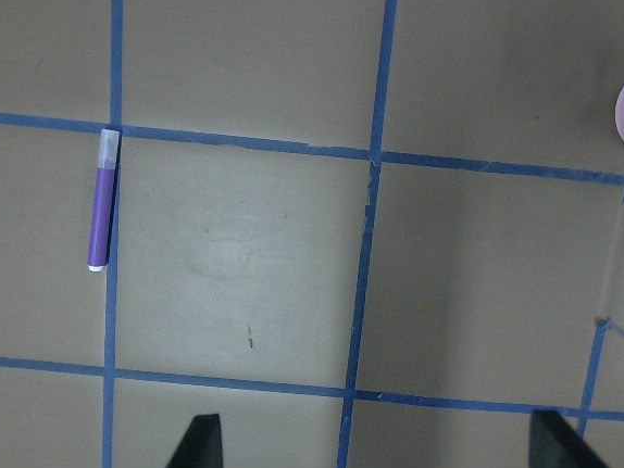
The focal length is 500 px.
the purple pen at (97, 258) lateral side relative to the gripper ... left
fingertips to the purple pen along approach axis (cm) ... 31.5
